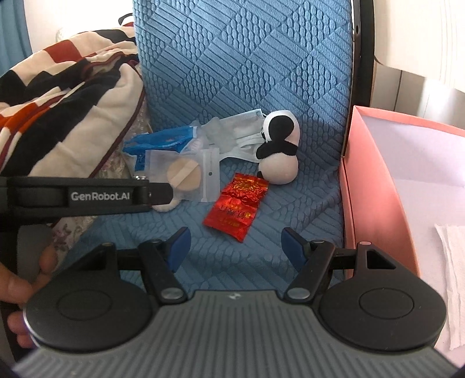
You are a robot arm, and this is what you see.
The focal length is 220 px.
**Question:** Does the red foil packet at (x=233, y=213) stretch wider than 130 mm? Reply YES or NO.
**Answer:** NO.

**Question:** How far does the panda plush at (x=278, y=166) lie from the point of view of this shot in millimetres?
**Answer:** ~297 mm.

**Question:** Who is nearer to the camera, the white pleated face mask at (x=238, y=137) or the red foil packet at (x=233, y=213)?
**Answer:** The red foil packet.

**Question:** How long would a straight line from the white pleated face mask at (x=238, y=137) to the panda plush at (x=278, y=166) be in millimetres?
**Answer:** ~115 mm.

